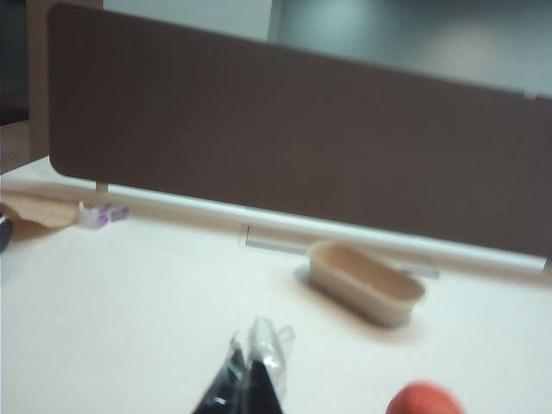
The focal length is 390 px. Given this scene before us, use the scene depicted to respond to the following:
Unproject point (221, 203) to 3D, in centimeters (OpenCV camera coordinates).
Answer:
(-13.1, -1.0, 82.5)

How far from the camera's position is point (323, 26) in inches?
94.25

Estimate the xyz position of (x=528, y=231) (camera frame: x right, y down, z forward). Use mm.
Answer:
(518, 50, 833)

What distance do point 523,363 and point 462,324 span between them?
0.091 m

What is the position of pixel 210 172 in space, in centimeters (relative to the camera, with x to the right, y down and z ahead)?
(-14.7, -7.3, 79.3)

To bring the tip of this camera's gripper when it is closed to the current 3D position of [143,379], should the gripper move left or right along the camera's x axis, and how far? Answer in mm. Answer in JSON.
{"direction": "left", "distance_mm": 129}

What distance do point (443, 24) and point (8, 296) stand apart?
259.1 centimetres

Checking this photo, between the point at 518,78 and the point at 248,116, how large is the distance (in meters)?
2.382

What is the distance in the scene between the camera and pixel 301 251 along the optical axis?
729 millimetres

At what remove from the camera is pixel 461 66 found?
2.445 m

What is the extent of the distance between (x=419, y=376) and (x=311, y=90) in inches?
19.73

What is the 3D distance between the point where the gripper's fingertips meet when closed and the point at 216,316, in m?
0.426

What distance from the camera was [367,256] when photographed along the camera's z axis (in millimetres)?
655

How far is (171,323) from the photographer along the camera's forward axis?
18.72 inches

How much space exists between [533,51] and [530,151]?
2109mm

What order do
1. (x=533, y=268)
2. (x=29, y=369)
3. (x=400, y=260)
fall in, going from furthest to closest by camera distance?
(x=533, y=268), (x=400, y=260), (x=29, y=369)

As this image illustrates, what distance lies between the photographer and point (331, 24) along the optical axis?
2389 millimetres

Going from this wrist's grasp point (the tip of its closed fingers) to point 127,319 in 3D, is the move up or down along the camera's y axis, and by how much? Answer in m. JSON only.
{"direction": "down", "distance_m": 0.094}

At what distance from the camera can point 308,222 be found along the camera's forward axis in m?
0.875

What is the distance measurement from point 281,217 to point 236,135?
0.216m

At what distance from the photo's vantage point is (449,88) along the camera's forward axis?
2.354 ft

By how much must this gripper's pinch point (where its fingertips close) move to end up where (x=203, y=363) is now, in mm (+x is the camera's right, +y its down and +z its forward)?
(-76, 130, 329)

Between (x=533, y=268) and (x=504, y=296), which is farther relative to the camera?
(x=533, y=268)

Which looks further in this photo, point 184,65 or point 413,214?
point 413,214

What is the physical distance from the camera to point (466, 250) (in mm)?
895

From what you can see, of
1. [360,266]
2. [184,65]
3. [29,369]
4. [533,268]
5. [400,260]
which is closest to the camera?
[29,369]
